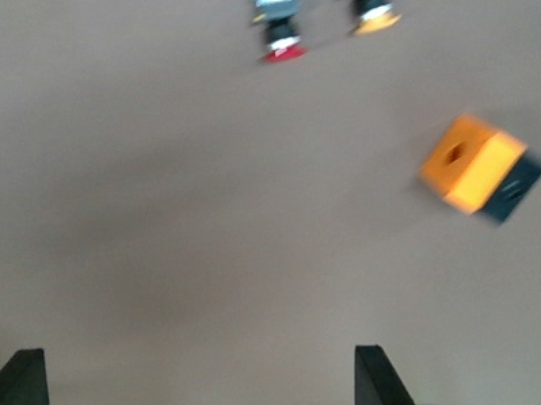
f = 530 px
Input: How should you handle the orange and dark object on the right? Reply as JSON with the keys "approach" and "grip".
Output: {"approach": "move over it and turn to line the fingers up with its opposite flat sides", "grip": "close gently on the flat sides and check the hold before lifting"}
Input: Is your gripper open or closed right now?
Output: Your gripper is open, with its two fingers well apart.
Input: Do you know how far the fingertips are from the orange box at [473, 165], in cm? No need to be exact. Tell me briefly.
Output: approx 39cm
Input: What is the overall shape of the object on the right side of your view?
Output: Boxy, like a rectangular block
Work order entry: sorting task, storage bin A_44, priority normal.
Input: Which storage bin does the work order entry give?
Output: The work order entry gives storage bin A_44.
